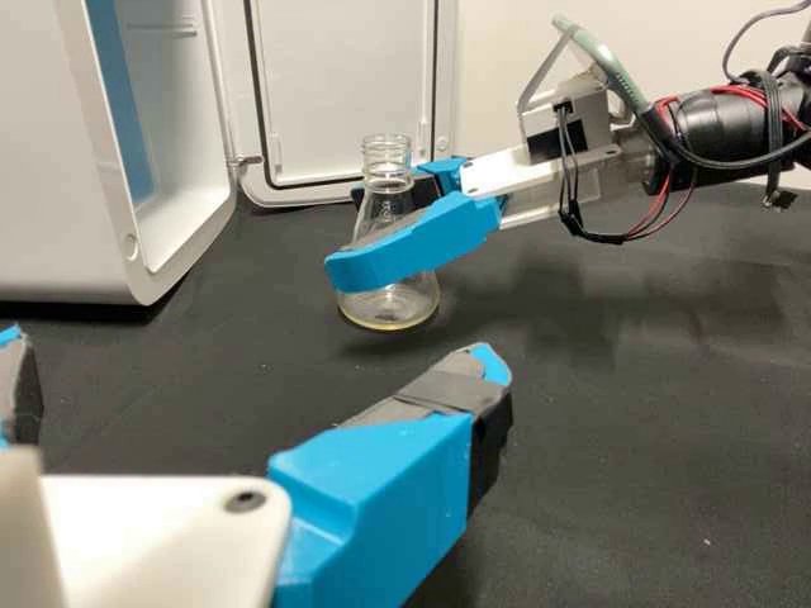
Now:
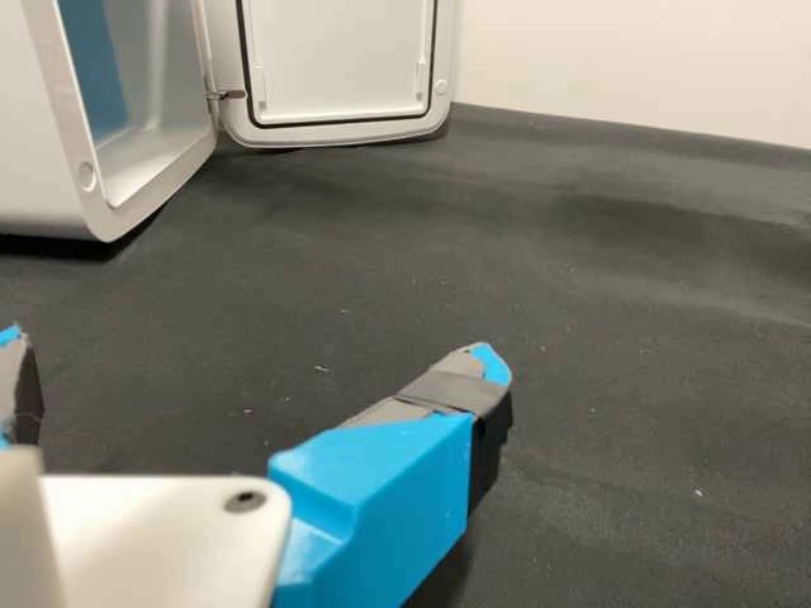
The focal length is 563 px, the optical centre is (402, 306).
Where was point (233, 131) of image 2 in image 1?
[252, 193]
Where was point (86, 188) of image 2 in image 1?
[130, 257]
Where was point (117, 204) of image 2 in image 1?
[155, 270]
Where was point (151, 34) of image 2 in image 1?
[176, 108]
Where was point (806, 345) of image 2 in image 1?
[805, 386]
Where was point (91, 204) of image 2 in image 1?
[134, 271]
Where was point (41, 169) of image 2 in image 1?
[89, 243]
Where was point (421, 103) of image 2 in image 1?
[424, 159]
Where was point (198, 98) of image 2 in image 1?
[219, 163]
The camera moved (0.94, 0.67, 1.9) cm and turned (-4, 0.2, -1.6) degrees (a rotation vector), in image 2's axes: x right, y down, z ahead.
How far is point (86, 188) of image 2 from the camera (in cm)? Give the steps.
Same point in image 1: (130, 257)
Lens distortion: small
Corrected for the turn = (130, 257) rotated by (4, -0.2, 1.6) degrees = (127, 209)
Shift in x = 127 - 86 = 41 px
Pixels from centre = 127 - 402 = -275 px
Depth = (focal length * move right - pixels from centre * move ahead) / shift = (563 * 0.94 - (-275) * 1.9) / 41 = (529.22 - (-522.5)) / 41 = 1051.72 / 41 = 25.7 cm
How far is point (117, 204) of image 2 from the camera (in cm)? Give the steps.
Same point in image 1: (155, 270)
Lens distortion: small
Corrected for the turn = (155, 270) rotated by (4, -0.2, 1.6) degrees = (152, 223)
Shift in x = 152 - 117 = 35 px
Pixels from centre = 152 - 402 = -250 px
Depth = (focal length * move right - pixels from centre * move ahead) / shift = (563 * 0.94 - (-250) * 1.9) / 35 = (529.22 - (-475)) / 35 = 1004.22 / 35 = 28.7 cm
